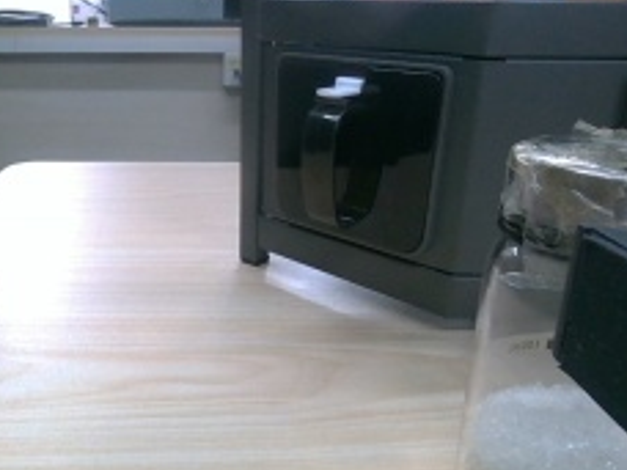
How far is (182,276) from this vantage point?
13.87 inches

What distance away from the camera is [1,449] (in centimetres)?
18.8

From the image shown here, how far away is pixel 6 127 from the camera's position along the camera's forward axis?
1.495m

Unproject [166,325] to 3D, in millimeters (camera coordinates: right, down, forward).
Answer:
(-73, 45, 291)

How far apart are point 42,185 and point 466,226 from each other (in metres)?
0.393

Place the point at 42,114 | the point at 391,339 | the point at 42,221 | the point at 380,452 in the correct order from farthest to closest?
the point at 42,114
the point at 42,221
the point at 391,339
the point at 380,452

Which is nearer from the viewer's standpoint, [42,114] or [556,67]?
[556,67]

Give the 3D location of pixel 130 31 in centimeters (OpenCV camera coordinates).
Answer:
(-47.3, -53.0, 148.0)

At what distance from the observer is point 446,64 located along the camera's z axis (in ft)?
0.873

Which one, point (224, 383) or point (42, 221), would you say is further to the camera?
point (42, 221)

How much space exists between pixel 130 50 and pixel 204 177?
1085mm

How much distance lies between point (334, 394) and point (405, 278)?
81 millimetres

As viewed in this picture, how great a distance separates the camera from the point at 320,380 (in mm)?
256

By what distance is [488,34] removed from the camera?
255 millimetres

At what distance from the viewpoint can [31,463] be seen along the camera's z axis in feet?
0.608

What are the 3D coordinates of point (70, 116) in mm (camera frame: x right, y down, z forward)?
(-656, -320, 1526)

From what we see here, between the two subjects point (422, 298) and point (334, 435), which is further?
point (422, 298)

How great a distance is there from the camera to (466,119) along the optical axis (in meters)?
0.268

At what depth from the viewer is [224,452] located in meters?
0.205

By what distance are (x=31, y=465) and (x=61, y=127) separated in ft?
4.980

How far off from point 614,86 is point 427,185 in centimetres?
8.6

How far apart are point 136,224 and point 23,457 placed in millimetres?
267

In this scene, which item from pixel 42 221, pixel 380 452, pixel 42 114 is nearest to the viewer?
pixel 380 452
